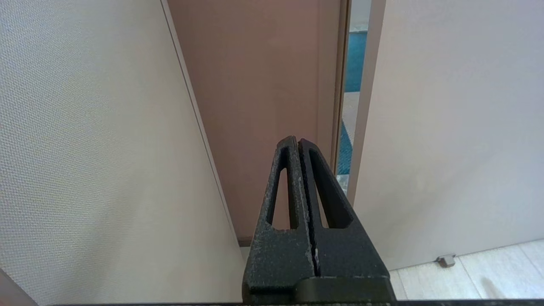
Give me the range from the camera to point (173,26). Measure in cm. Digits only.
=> 52.8
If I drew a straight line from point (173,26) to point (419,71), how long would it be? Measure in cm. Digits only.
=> 48.3
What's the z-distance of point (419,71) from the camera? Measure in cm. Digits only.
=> 52.8
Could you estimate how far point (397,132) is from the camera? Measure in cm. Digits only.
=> 61.5
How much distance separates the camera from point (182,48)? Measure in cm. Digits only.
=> 56.2
